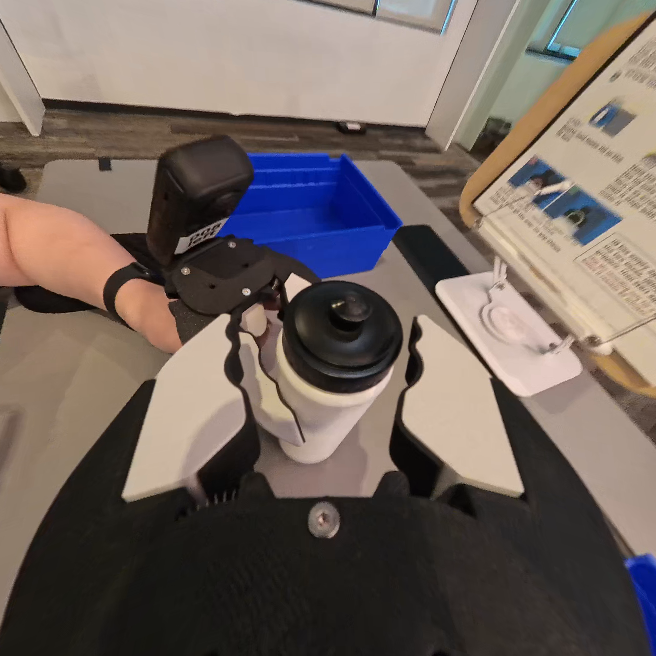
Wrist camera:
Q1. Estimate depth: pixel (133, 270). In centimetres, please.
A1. 25.9 centimetres

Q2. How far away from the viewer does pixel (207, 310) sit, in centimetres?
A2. 18.1 centimetres

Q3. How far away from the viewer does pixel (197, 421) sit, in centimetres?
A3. 7.3 centimetres

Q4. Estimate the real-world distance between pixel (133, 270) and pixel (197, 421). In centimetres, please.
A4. 25.1 centimetres

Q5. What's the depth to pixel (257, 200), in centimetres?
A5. 49.5 centimetres

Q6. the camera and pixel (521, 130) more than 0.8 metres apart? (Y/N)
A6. N

